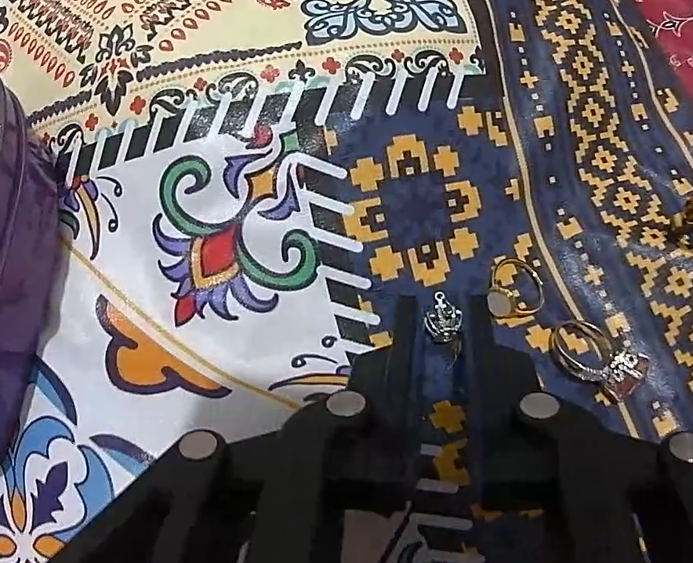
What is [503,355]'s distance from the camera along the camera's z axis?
9.5 cm

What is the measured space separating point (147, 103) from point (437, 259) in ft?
0.31

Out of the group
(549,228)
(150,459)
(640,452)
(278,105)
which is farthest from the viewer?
(549,228)

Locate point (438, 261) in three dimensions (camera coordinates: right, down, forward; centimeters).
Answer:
(2.6, -0.6, 13.4)

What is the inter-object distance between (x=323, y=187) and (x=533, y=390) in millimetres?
75

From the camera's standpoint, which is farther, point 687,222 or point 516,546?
point 687,222

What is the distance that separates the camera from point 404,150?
13.2 cm

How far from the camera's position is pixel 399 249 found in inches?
5.19

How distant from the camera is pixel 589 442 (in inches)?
2.64

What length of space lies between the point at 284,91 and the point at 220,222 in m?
0.04

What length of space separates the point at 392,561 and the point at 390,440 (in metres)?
0.04

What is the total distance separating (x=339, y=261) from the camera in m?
0.13

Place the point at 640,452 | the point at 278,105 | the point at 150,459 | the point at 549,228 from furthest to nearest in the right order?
the point at 549,228, the point at 278,105, the point at 150,459, the point at 640,452

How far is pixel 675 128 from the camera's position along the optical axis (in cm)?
14.7

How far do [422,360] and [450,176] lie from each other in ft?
0.20

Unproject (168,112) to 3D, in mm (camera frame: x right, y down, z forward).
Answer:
(-51, -44, 122)

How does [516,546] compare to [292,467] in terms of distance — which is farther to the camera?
[516,546]

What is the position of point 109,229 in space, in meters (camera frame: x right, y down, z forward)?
(-0.068, -0.011, 0.125)

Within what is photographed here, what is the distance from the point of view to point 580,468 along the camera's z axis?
63 millimetres

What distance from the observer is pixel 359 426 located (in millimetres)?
82

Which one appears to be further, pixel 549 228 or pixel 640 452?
pixel 549 228

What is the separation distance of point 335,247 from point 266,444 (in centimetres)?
6.2

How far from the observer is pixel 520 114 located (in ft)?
0.47
